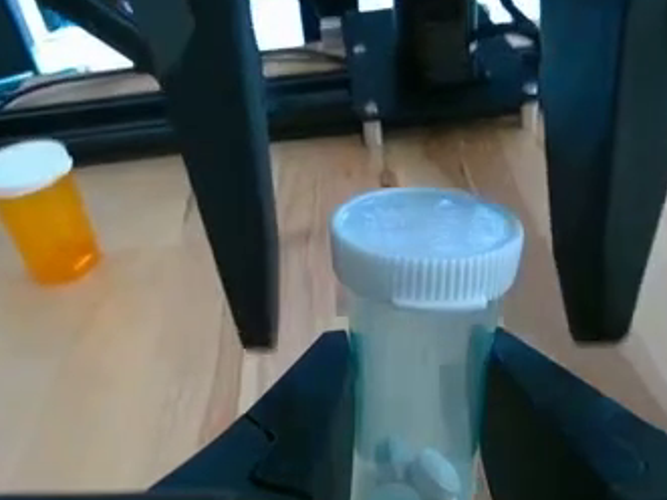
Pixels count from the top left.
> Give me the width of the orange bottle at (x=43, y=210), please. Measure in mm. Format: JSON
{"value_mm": 39}
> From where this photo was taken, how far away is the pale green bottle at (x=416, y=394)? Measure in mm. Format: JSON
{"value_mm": 94}
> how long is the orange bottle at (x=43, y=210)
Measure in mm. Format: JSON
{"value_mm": 75}
